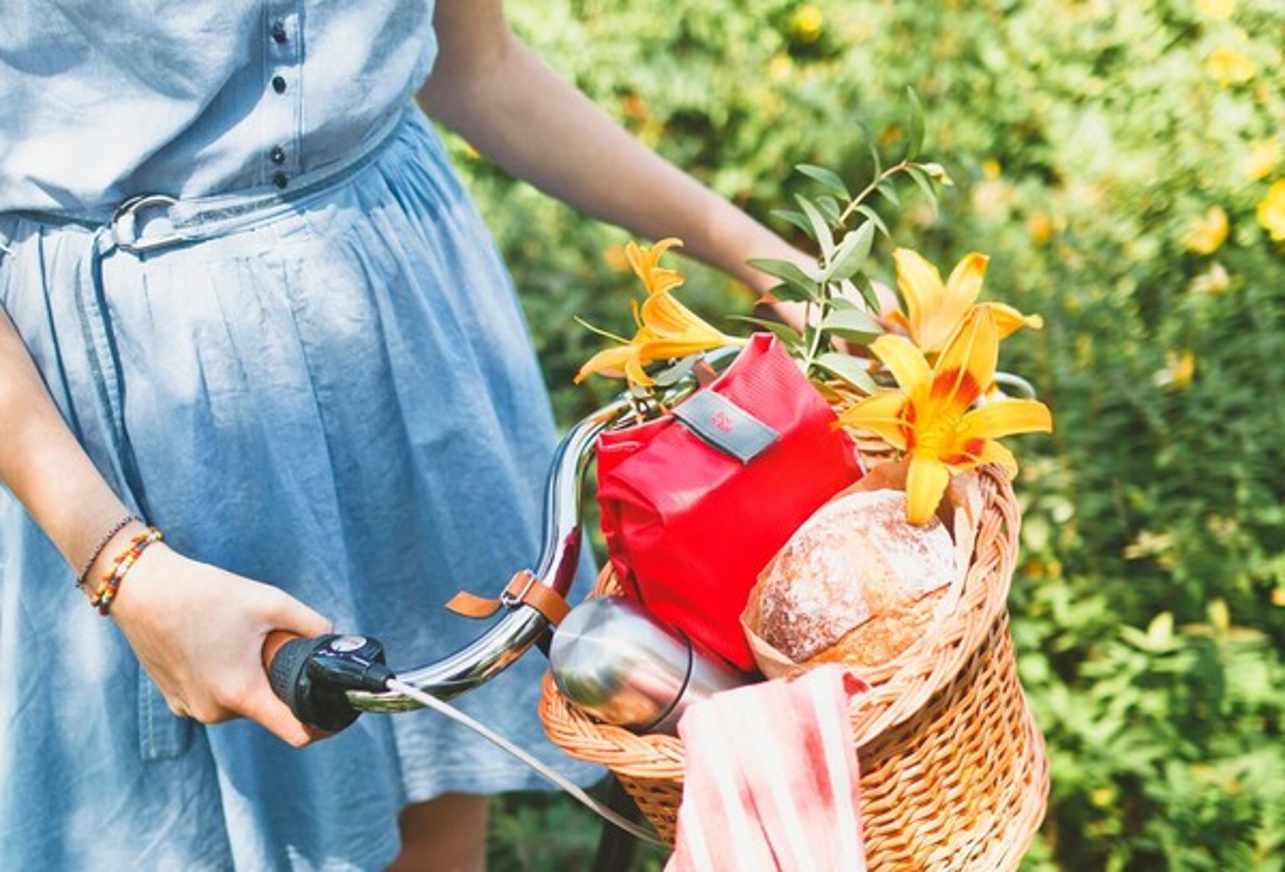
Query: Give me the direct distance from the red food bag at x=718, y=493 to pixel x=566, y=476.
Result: 0.16 m
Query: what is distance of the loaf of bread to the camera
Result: 1.37 m
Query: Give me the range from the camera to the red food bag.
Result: 1.41 m
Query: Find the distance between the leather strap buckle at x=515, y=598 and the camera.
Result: 1.45 m
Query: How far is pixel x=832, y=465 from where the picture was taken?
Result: 1.47 m
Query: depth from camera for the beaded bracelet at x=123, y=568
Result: 1.50 m
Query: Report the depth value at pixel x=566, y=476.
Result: 1.53 m
